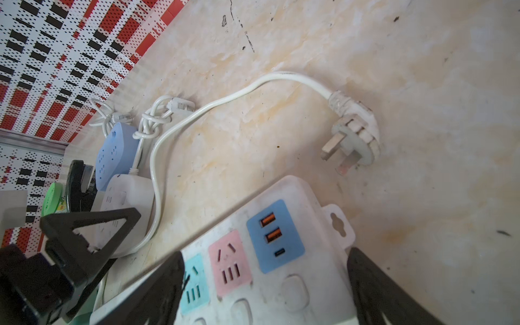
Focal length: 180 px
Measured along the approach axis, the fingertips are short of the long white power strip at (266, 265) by 0.7 centimeters.
